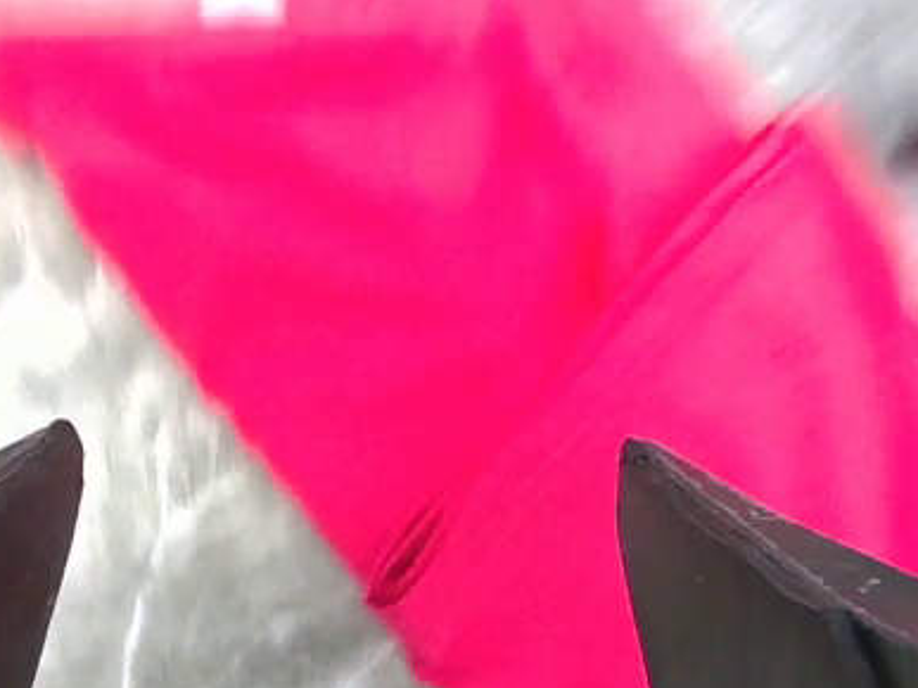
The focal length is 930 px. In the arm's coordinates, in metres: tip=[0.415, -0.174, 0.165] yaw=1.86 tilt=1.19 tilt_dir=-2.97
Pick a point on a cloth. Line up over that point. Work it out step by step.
Cloth: pixel (459, 226)
Where the gripper would land: (234, 532)
Gap right in the image ≈ 0.064 m
Gap up in the image ≈ 0.099 m
Image right, in the arm's axes = (cos(yaw), sin(yaw)) = (cos(1.86), sin(1.86)) = (-0.285, 0.958)
Image up, in the arm's axes = (-sin(yaw), cos(yaw)) = (-0.958, -0.285)
Move = gap right * image right + gap up * image up = 0.064 * (-0.285, 0.958) + 0.099 * (-0.958, -0.285) = (-0.113, 0.033) m
Goal = tip + move = (0.415, -0.174) + (-0.113, 0.033) = (0.302, -0.141) m
Distance to move = sqrt((-0.113)^2 + 0.033^2) = 0.118 m
Lined up before the move (within 0.02 m)? 0.118 >= 0.02, so no
